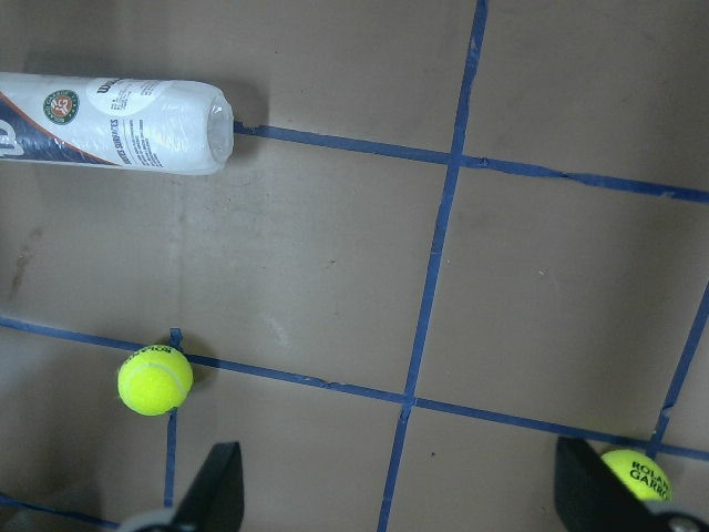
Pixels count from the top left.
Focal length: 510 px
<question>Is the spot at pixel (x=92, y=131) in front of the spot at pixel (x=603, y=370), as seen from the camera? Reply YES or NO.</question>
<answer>YES</answer>
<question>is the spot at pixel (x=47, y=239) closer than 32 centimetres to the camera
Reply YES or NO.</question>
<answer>NO</answer>
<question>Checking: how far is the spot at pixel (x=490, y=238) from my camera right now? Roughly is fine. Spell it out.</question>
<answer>forty-five centimetres</answer>
